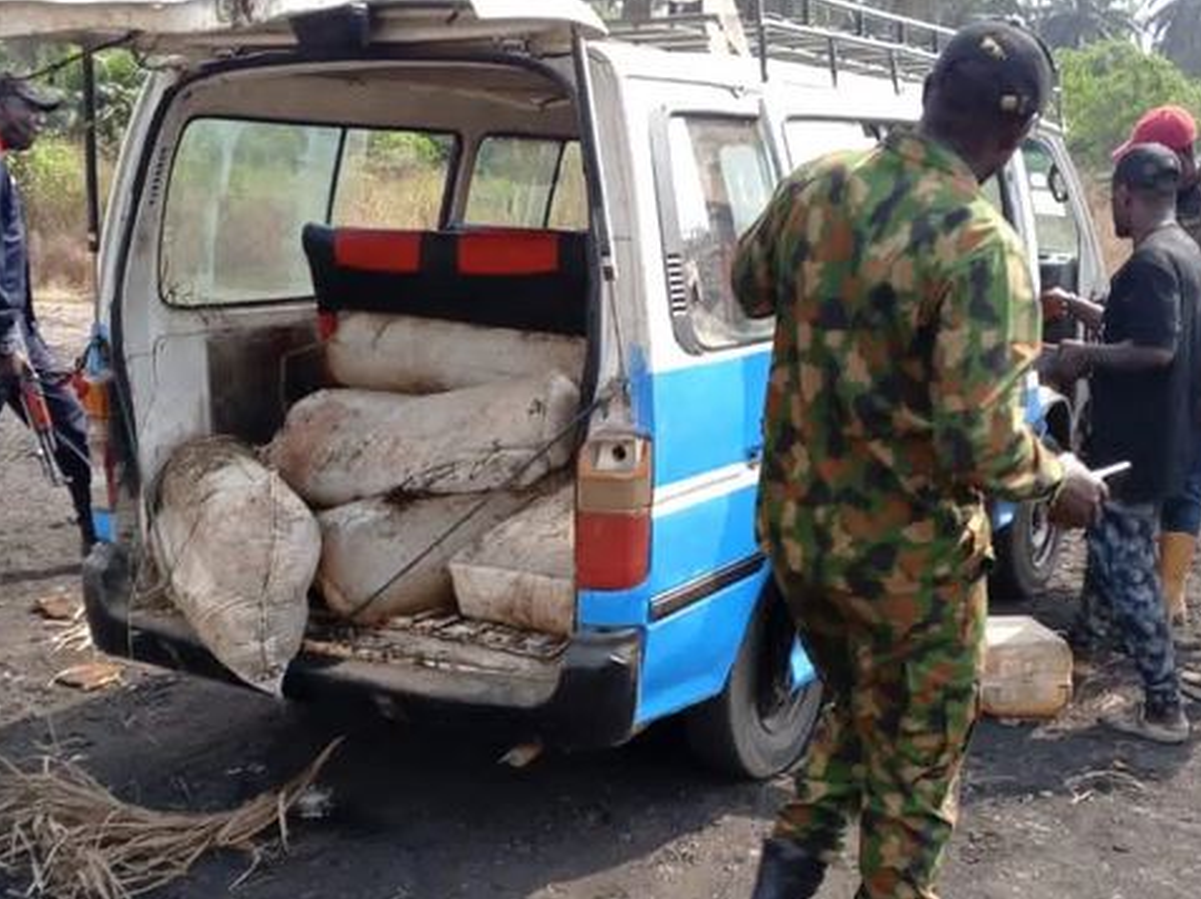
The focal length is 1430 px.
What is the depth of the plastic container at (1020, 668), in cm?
474.2
